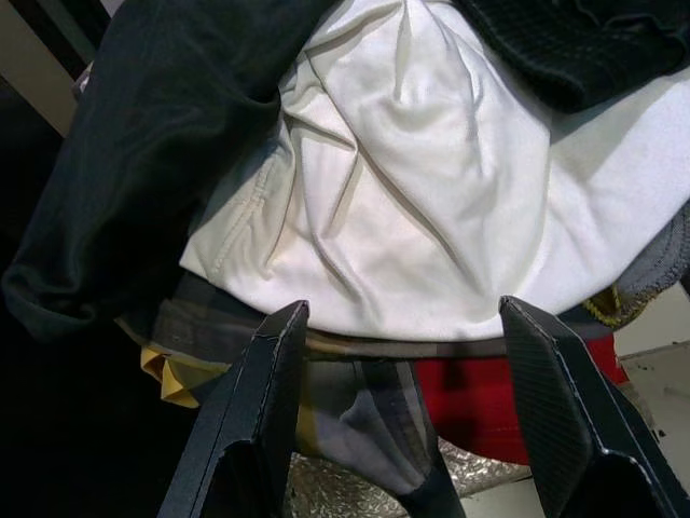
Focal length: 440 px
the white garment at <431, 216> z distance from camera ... 15.3 cm.
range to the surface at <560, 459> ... 7.8 cm.
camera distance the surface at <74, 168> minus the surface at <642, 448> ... 11.1 cm.
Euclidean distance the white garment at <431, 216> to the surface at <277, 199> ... 6.0 cm.
